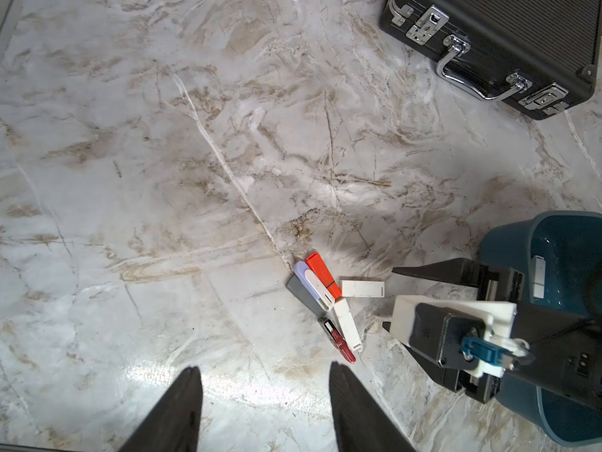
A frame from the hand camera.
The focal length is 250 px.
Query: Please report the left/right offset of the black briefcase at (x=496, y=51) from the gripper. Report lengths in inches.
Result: 11.1 inches right
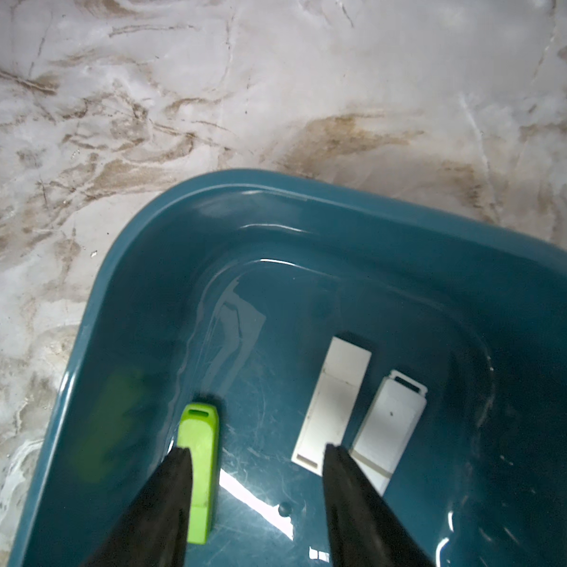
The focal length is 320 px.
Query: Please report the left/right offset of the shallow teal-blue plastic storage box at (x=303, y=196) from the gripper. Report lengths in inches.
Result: 0.5 inches right
